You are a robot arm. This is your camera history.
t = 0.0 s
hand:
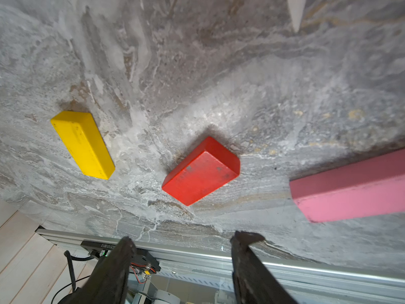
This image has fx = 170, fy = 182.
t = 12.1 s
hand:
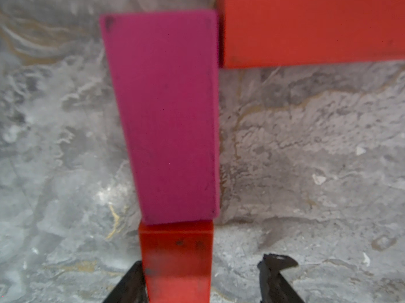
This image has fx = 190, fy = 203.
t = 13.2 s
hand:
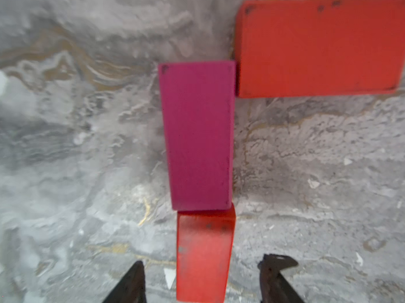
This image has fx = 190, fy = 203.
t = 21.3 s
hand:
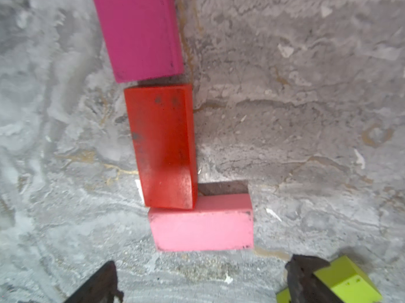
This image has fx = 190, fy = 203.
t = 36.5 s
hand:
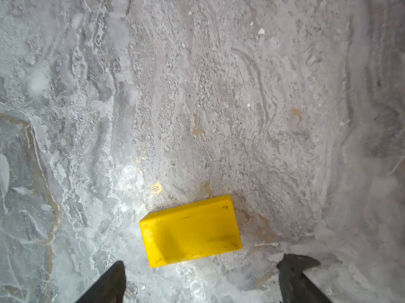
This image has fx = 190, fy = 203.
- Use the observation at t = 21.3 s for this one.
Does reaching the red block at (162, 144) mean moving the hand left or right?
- Left.
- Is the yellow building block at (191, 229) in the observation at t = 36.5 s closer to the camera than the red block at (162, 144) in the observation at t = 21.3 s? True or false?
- False.
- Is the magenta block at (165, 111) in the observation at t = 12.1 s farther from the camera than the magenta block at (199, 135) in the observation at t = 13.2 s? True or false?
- False.
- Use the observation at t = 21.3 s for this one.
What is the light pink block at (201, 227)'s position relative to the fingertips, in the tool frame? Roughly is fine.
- Left by 0.00 m, up by 0.01 m, forward by 0.02 m.
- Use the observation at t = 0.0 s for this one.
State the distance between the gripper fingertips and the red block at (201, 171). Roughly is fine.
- 0.04 m.
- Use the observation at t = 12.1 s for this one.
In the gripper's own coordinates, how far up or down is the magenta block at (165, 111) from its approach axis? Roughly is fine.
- Up by 0.08 m.
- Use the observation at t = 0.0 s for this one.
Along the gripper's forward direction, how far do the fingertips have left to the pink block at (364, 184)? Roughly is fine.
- 0.01 m.
